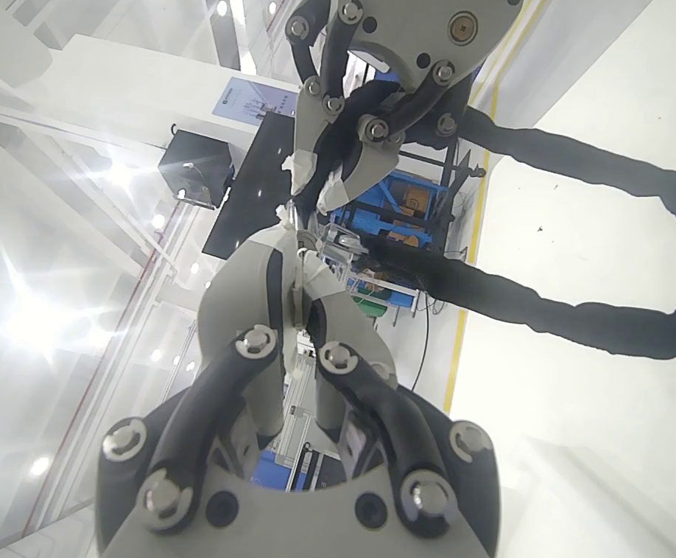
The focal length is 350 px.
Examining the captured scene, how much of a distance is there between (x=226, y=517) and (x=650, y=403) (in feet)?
1.346

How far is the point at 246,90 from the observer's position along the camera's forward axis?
369.6 centimetres

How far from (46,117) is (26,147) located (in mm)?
498

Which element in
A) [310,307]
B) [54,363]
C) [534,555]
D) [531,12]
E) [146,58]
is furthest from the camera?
[54,363]

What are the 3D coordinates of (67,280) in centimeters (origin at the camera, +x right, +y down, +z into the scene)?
(-391.3, 3.3, 464.7)

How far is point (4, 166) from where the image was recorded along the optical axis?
374.0 cm

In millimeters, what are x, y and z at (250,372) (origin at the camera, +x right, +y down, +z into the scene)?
(-21, 23, 84)

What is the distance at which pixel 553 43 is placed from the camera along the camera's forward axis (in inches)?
86.77

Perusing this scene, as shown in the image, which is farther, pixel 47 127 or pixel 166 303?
pixel 166 303

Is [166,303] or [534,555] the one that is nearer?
[534,555]

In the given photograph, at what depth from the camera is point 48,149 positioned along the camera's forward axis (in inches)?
168.79

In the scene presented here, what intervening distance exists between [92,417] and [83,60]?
16.355 feet

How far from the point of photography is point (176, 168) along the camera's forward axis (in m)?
3.744

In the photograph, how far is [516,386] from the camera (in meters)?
0.530

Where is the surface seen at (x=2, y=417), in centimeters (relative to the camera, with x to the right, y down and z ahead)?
(-432.9, 182.0, 399.5)

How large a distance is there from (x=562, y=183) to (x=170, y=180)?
426.2 cm

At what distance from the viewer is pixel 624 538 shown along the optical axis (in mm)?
295

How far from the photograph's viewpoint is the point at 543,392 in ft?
1.550

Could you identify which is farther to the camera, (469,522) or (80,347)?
(80,347)

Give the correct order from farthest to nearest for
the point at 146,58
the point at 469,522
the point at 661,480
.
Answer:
the point at 146,58 > the point at 661,480 > the point at 469,522

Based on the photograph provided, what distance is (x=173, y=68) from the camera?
3822mm

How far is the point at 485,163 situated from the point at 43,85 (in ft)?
16.824

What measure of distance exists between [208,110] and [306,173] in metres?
4.162
